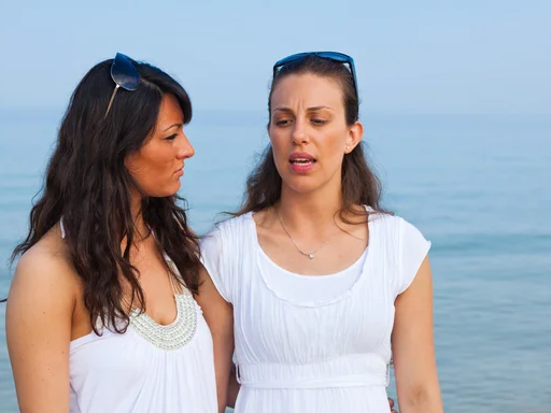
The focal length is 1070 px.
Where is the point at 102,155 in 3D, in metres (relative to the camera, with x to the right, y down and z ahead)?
(-0.55, -0.16, 3.42)

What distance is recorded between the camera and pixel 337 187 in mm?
3865

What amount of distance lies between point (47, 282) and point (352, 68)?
1.40 metres

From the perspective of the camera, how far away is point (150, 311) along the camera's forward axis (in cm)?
349

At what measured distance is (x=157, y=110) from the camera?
350 centimetres

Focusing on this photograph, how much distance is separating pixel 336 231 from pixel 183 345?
725 mm

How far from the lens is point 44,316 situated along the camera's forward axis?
3154 mm

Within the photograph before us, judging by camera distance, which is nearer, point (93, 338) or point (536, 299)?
point (93, 338)

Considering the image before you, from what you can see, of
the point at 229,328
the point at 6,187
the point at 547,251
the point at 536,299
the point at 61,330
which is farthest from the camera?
the point at 6,187

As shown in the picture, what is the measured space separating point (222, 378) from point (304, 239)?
573 millimetres

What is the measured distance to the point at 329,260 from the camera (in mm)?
3762

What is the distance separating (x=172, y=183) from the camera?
3.63 metres

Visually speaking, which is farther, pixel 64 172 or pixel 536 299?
pixel 536 299

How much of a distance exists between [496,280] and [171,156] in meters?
9.98

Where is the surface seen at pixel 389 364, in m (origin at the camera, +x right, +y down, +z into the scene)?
(0.40, 0.56, 3.82)

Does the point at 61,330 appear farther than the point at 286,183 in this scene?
No

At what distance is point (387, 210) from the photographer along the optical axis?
3949mm

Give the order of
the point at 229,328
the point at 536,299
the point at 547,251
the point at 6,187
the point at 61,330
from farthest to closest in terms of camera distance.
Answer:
1. the point at 6,187
2. the point at 547,251
3. the point at 536,299
4. the point at 229,328
5. the point at 61,330

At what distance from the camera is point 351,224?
3854mm

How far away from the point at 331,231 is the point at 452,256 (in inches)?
427

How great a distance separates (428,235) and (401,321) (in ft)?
40.7

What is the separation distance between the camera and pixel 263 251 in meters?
3.77

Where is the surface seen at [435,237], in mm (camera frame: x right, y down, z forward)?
(2376, 456, 15937)
